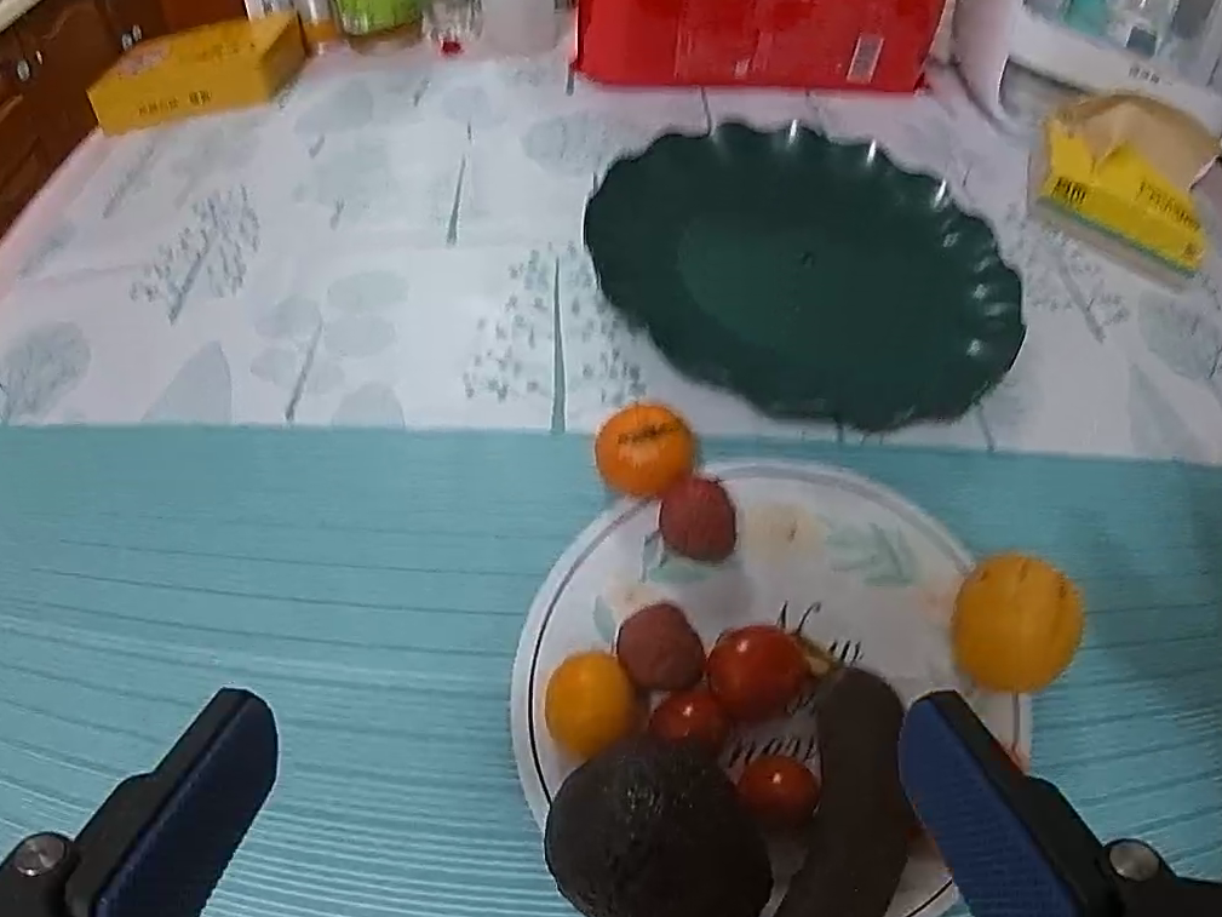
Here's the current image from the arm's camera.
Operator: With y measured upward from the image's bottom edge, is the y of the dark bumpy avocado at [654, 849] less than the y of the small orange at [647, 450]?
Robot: yes
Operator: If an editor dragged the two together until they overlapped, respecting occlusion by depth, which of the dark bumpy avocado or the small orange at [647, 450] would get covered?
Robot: the small orange
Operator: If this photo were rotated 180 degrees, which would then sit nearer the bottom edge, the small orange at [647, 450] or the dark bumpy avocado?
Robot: the small orange
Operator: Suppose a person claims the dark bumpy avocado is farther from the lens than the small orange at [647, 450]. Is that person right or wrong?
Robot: wrong
